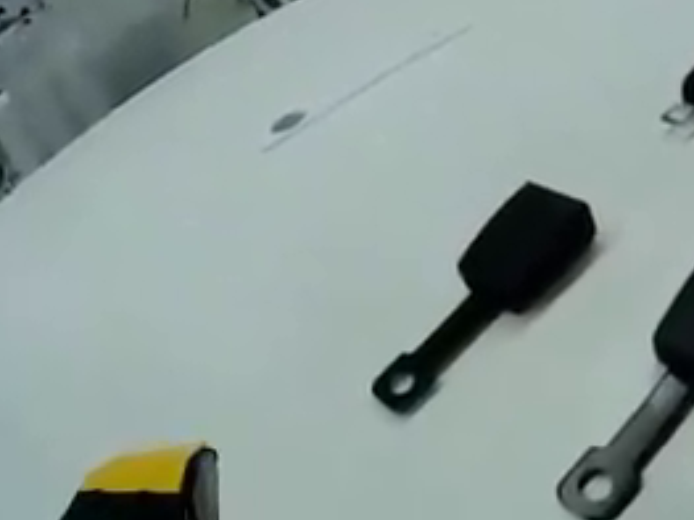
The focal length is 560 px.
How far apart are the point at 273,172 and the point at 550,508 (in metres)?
0.40

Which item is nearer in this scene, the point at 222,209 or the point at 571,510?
the point at 571,510

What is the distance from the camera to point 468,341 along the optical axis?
0.30m

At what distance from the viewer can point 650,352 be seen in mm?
240

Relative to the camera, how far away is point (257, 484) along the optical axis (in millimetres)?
290

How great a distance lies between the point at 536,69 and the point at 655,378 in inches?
13.75

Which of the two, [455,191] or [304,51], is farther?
[304,51]

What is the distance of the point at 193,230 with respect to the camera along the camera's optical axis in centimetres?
51.5

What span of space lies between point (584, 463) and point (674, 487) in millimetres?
41

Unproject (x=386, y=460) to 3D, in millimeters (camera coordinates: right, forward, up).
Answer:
(15, 267, -99)

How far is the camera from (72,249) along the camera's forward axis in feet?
2.04

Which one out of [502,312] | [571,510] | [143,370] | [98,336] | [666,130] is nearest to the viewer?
[571,510]

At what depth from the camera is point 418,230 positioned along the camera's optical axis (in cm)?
38.1

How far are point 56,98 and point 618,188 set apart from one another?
4.403ft

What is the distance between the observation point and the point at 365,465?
27.0 centimetres

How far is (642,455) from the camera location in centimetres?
20.7

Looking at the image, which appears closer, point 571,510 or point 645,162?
point 571,510

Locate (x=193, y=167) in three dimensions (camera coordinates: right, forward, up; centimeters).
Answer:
(-18.1, 62.8, 9.9)

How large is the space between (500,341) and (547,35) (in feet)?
1.29

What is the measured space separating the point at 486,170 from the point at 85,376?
0.37 m

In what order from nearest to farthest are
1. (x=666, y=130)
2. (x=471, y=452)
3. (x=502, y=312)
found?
(x=471, y=452) < (x=502, y=312) < (x=666, y=130)

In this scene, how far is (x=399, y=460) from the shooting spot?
26.4cm

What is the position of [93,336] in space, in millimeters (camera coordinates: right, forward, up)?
(-232, 464, -71)
